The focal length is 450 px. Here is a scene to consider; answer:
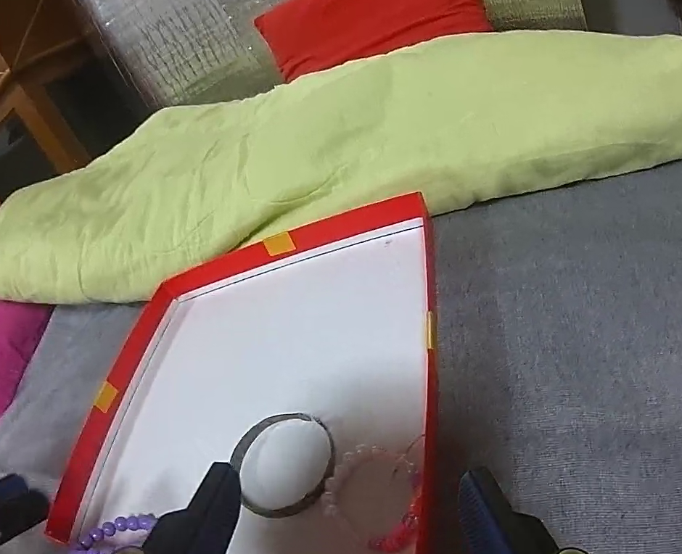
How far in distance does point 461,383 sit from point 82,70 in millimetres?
1108

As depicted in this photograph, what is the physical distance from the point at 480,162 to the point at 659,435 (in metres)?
0.23

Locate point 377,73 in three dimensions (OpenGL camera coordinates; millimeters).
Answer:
(36, 207, -417)

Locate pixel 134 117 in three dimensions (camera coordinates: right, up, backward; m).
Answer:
(-0.514, 0.424, -0.998)

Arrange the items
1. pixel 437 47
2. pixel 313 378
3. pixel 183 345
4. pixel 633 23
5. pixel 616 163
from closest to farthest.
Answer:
1. pixel 313 378
2. pixel 616 163
3. pixel 183 345
4. pixel 437 47
5. pixel 633 23

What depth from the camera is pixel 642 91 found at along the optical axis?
0.863 ft

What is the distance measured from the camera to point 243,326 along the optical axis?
1.115ft

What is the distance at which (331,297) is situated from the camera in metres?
0.32

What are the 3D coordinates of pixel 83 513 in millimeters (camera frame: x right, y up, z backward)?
(-194, -166, -255)

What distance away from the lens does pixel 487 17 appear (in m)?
0.72

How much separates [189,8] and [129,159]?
18.01 inches

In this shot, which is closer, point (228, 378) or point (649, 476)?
point (649, 476)

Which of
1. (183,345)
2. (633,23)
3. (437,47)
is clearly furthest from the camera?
(633,23)

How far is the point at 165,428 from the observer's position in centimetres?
29.0

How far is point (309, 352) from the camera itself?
28.4 cm

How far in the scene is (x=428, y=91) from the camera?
0.37 meters

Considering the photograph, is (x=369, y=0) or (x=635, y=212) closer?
(x=635, y=212)

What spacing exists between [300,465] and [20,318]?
1.754ft

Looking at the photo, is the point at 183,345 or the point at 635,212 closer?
the point at 635,212

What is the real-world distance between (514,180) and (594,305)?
128mm

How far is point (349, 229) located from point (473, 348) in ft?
0.50

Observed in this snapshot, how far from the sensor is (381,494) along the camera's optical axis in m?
0.19

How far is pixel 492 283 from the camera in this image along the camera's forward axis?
0.891 ft
